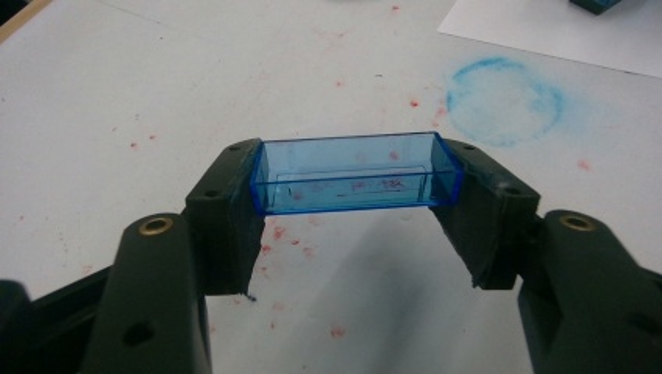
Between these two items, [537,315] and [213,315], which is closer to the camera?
[537,315]

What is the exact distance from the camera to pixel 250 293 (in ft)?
0.441

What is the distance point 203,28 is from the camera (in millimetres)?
229

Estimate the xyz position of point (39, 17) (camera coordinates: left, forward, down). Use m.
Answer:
(0.260, 0.301, -0.152)

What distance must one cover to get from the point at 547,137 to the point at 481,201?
8.0cm

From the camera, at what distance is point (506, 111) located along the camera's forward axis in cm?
14.4

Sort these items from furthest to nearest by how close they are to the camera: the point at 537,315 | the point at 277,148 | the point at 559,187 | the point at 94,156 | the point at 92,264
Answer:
1. the point at 94,156
2. the point at 92,264
3. the point at 559,187
4. the point at 277,148
5. the point at 537,315

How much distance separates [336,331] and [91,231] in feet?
0.444

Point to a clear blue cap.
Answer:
[356, 172]

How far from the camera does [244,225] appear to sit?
8.0 centimetres

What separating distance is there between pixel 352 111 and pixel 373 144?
72 mm

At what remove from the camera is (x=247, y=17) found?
0.223m

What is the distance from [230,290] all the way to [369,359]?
61mm

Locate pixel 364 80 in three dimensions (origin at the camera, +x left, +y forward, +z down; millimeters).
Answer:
(-17, 172, -54)

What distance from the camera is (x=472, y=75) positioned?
0.157 meters

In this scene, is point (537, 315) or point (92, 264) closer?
point (537, 315)

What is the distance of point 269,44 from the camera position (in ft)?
0.671

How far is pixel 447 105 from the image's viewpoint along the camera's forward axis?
0.153 m
